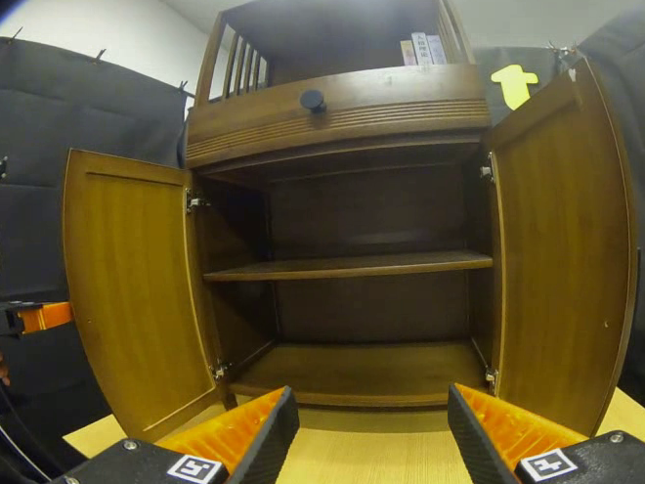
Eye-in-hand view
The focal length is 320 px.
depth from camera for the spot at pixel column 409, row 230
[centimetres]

68

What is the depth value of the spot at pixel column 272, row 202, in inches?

30

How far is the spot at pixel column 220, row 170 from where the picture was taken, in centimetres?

47

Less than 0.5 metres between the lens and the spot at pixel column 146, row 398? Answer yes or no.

Yes

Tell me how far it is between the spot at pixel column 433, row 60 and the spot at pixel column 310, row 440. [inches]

37

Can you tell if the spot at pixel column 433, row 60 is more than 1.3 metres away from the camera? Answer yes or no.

No

